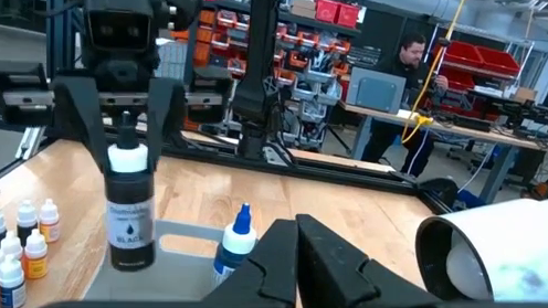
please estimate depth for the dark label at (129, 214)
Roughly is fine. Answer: 25 cm, roughly.
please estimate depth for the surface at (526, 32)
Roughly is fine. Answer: 434 cm, roughly.
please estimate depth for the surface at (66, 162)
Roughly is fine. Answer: 56 cm, roughly.
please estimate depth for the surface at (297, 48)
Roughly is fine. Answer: 223 cm, roughly.
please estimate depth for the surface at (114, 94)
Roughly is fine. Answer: 29 cm, roughly.
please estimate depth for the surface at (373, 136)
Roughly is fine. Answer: 268 cm, roughly.
